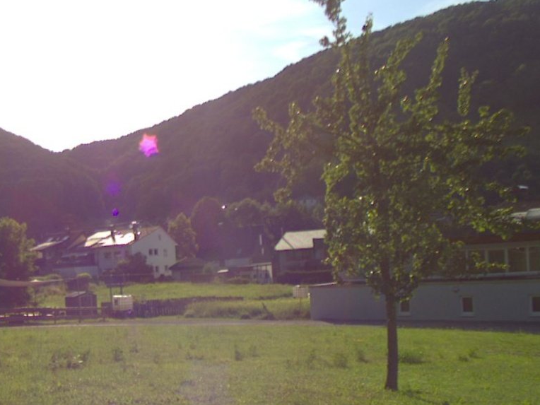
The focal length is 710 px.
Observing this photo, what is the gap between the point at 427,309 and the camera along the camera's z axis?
127ft

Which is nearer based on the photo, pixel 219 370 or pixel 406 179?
pixel 406 179

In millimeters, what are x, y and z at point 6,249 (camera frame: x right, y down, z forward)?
(-22905, 3852, 58679)

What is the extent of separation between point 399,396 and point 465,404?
96 centimetres

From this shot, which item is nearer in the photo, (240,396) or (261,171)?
(240,396)

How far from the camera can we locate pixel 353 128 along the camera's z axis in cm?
1272

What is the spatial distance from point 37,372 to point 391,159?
24.6 ft

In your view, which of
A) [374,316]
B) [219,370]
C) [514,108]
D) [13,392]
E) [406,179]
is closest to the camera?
[13,392]

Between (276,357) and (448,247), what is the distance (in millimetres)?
9119

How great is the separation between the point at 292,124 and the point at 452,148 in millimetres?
2639

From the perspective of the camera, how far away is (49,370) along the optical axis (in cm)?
1307

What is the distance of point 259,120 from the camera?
38.2 feet

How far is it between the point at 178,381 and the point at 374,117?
541cm

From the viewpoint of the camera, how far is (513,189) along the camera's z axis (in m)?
11.9

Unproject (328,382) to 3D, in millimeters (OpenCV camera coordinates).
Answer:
(1021, 3143, 12973)

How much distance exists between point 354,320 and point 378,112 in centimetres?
2980

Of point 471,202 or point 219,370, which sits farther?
point 219,370

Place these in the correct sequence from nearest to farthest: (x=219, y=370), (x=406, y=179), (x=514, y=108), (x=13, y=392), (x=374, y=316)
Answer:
(x=13, y=392) < (x=406, y=179) < (x=514, y=108) < (x=219, y=370) < (x=374, y=316)

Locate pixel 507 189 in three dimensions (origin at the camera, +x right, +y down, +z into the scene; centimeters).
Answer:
(353, -14, 1193)

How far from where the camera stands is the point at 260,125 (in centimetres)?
1178

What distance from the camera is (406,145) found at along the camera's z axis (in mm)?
12697

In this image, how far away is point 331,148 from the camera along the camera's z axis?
1215 cm

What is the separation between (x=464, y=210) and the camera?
12.5m
